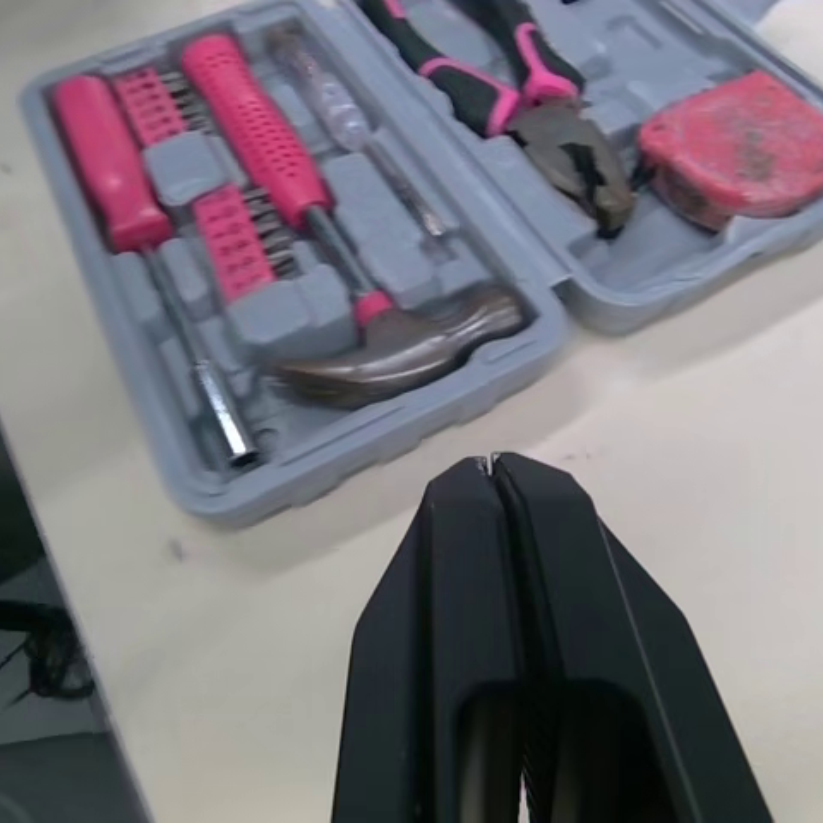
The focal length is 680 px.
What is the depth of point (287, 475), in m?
0.175
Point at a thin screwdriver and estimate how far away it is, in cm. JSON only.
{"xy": [100, 138], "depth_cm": 23.5}
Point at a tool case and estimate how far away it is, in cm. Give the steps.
Position in the image: (645, 55)
Opposite edges: (100, 318), (774, 51)
Span in pixels = √((774 - 100)² + (318 - 51)²) = 725 px
Physical span ≈ 25.0 cm
Distance = focal length × physical span / span in pixels = 680 × 25.0 / 725 = 23.4 cm
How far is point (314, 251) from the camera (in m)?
0.218
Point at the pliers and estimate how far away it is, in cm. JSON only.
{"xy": [537, 115], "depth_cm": 23.4}
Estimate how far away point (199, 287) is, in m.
0.207
